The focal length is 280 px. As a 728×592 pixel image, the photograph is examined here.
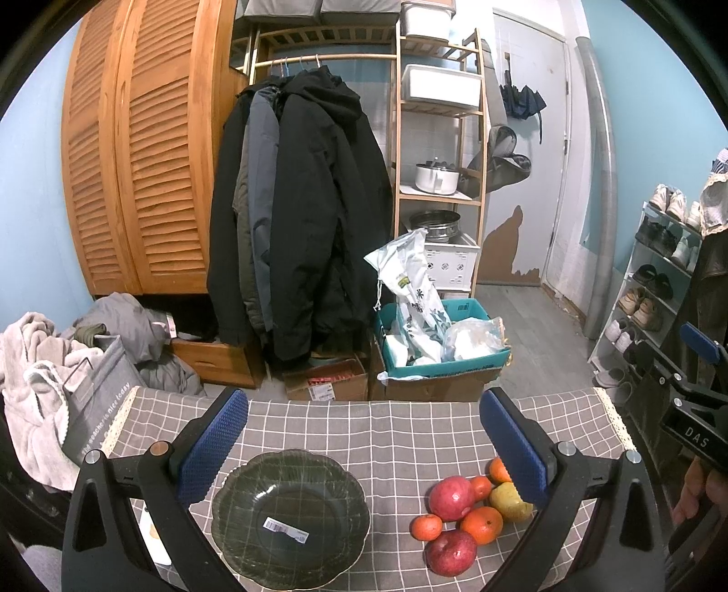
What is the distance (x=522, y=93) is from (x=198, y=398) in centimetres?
193.9

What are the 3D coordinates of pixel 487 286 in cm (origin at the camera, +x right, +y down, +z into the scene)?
(88.1, -14.9, 181.7)

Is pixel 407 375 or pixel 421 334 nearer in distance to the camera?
pixel 407 375

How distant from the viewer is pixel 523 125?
1252 mm

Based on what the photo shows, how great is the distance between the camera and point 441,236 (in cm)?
95.1

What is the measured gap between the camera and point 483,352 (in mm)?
718

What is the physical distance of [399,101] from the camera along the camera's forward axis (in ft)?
2.210

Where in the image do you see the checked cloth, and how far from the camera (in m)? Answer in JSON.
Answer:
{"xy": [410, 433], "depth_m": 0.474}

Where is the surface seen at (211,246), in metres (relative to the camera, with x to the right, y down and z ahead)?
(-0.397, -0.160, 0.644)

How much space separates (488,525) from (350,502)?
211 mm

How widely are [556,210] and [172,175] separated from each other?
84.44 inches

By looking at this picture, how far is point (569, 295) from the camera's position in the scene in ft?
5.165

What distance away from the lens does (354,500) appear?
342 millimetres

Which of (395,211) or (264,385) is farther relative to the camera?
(264,385)

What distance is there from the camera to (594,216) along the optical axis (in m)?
1.254

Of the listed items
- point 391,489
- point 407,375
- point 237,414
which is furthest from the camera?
point 407,375

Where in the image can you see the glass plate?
(255, 538)

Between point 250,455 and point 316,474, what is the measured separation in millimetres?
141

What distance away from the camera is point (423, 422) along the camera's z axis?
495mm
